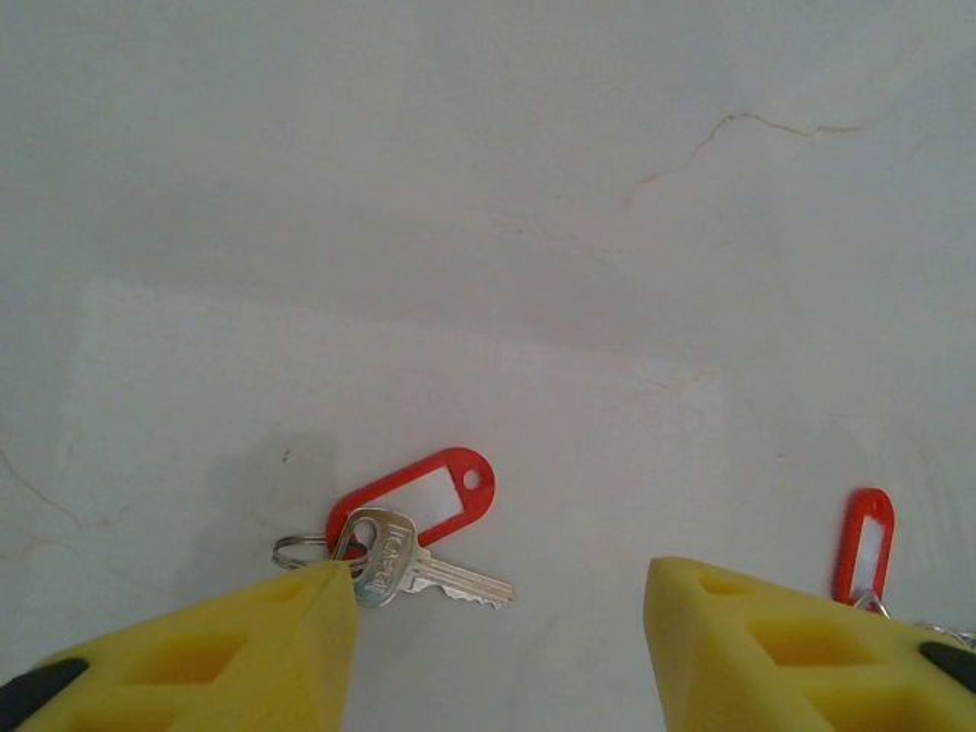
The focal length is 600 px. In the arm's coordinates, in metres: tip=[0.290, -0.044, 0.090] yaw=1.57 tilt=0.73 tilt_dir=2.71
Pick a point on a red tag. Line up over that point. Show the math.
Red tag: at (412, 500)
Spot straight below the gripper: (405, 548)
Error right in the image ≈ 0.002 m
Error up in the image ≈ 0.012 m
Image right, in the arm's axes = (cos(yaw), sin(yaw)) = (cos(1.57), sin(1.57)) = (0.001, 1.000)
Image up, in the arm's axes = (-sin(yaw), cos(yaw)) = (-1.000, 0.001)
Move = error right · image right + error up · image up = 0.002 · (0.001, 1.000) + 0.012 · (-1.000, 0.001) = (-0.012, 0.002) m
New position = tip + move = (0.290, -0.044) + (-0.012, 0.002) = (0.278, -0.042) m
Length of the move = √((-0.012)² + 0.002²) = 0.012 m
Lined up already (within 0.02 m)? 0.012 < 0.02, so yes
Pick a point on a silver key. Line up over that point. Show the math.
Silver key: at (415, 568)
Spot straight below the gripper: (405, 548)
Error right in the image ≈ 0.003 m
Error up in the image ≈ -0.006 m
Image right, in the arm's axes = (cos(yaw), sin(yaw)) = (cos(1.57), sin(1.57)) = (0.001, 1.000)
Image up, in the arm's axes = (-sin(yaw), cos(yaw)) = (-1.000, 0.001)
Move = error right · image right + error up · image up = 0.003 · (0.001, 1.000) + (-0.006) · (-1.000, 0.001) = (0.006, 0.003) m
New position = tip + move = (0.290, -0.044) + (0.006, 0.003) = (0.296, -0.041) m
Length of the move = √(0.006² + 0.003²) = 0.007 m
Lined up already (within 0.02 m)? 0.007 < 0.02, so yes
